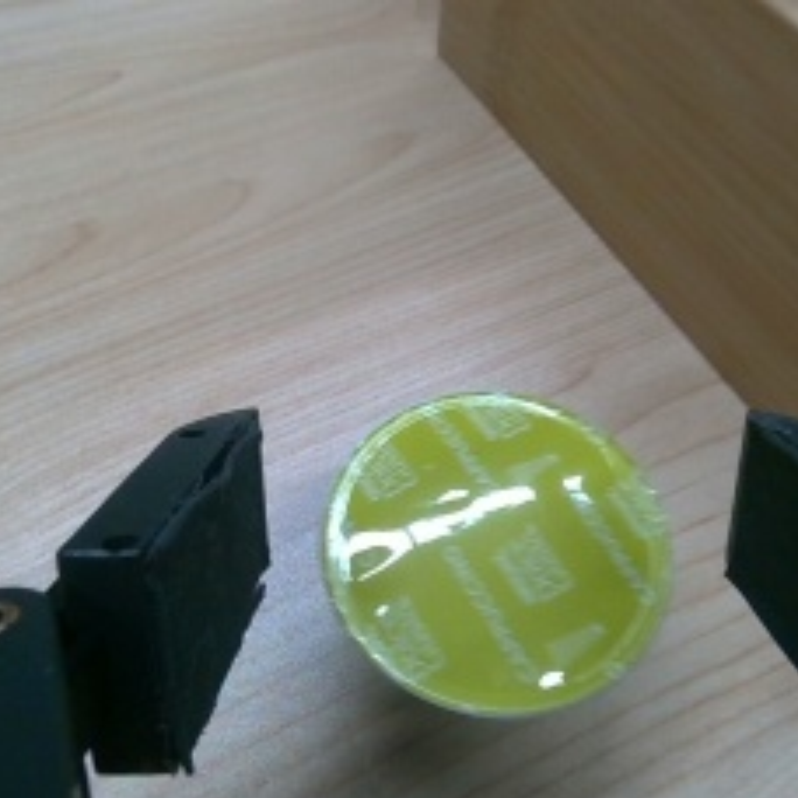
For the yellow capsule lid, is its width over 2 centimeters? True or false?
true
Let me know the depth of the yellow capsule lid.
about 11.4 centimeters
